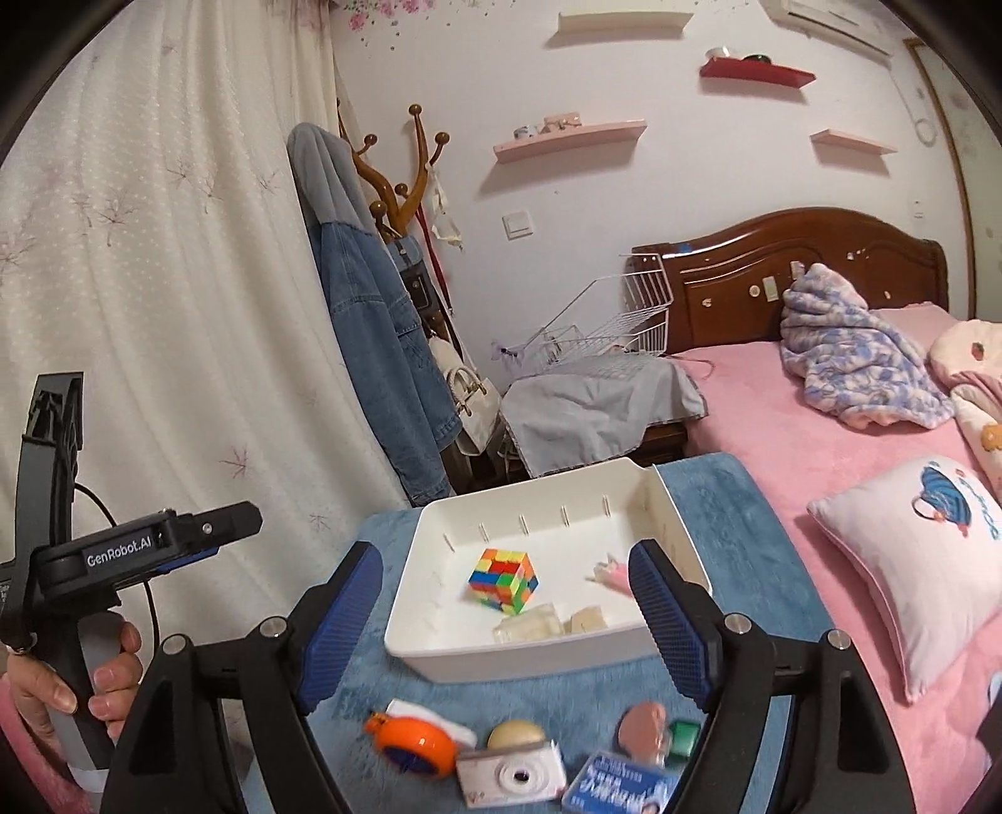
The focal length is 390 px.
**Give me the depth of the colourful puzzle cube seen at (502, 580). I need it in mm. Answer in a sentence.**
The depth of the colourful puzzle cube seen at (502, 580) is 403 mm.

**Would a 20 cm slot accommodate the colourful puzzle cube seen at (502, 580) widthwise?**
Yep.

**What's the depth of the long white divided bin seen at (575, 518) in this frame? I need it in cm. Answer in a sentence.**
In this image, the depth of the long white divided bin seen at (575, 518) is roughly 52 cm.

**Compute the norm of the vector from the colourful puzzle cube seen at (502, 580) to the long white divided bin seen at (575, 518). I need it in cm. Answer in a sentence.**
The distance from the colourful puzzle cube seen at (502, 580) to the long white divided bin seen at (575, 518) is 16 cm.

